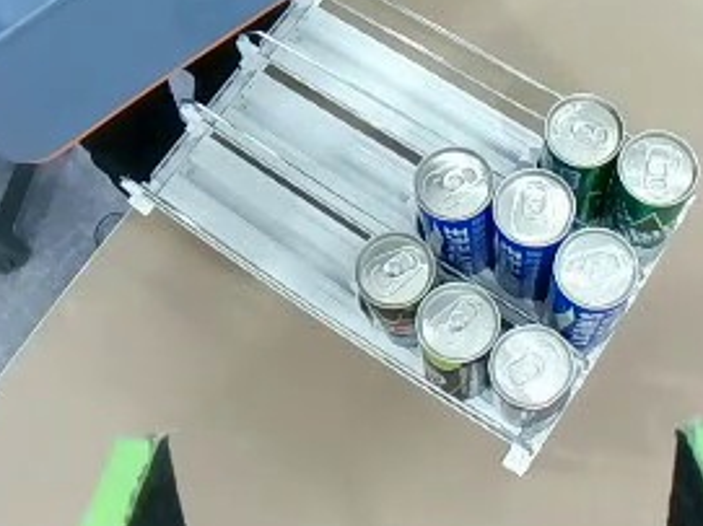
[request] How far is the spot at (359, 413) from me, looking through this camera? Answer in mm. Use a full sentence.
[reply] The picture puts the spot at (359, 413) at a depth of 688 millimeters.
[request] How far from the camera would you say the spot at (626, 27) is? Answer in mm. Use a full sentence.
[reply] The z-distance from the camera to the spot at (626, 27) is 743 millimeters.
[request] Depth-wise, the spot at (47, 286) or the spot at (47, 488): which comes first? Use a full sentence.
[reply] The spot at (47, 286) and the spot at (47, 488) differ in depth, and the closer of them is the spot at (47, 488).
[request] How far is the spot at (47, 286) located from the spot at (626, 27)? Answer in mm. Use a full sentence.
[reply] The estimated distance from the spot at (626, 27) to the spot at (47, 286) is 1310 millimeters.
